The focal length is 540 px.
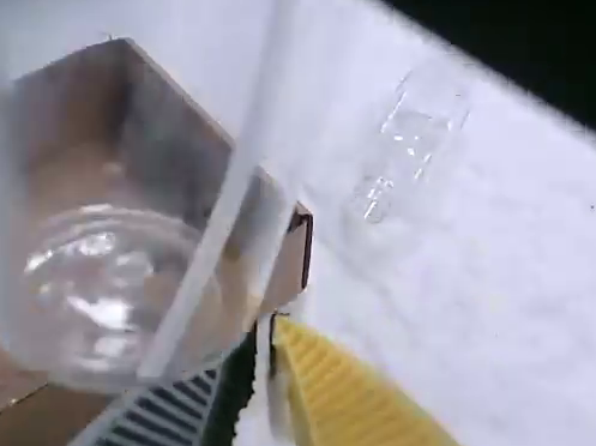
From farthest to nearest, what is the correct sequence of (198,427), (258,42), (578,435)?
(258,42) → (578,435) → (198,427)

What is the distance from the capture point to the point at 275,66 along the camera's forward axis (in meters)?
0.305

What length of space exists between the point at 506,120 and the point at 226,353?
23.4cm

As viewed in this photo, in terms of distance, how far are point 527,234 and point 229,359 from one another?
191mm

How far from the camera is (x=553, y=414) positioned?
0.212 metres

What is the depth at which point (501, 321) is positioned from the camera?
0.760 ft

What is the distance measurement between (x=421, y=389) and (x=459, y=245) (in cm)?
7.1

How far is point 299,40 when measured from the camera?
12.55 inches

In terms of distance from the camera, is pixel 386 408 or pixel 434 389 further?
pixel 434 389

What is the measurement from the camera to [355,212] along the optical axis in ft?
0.824

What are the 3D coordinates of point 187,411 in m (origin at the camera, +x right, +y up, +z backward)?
(-0.019, -0.033, -0.096)

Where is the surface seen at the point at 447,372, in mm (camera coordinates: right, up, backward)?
(58, -58, -216)

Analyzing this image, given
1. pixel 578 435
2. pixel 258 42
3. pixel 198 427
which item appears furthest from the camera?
pixel 258 42

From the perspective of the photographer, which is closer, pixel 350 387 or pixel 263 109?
pixel 350 387

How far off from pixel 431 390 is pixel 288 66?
188mm

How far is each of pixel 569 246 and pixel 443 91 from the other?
103 mm

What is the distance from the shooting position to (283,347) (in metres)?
0.119

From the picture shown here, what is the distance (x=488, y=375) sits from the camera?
0.712 ft

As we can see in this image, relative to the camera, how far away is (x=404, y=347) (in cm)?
21.9

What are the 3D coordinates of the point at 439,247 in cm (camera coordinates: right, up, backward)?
(6.4, -1.1, -24.7)

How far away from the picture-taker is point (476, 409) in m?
0.208

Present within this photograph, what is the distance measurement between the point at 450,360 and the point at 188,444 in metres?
0.153

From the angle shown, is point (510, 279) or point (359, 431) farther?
point (510, 279)
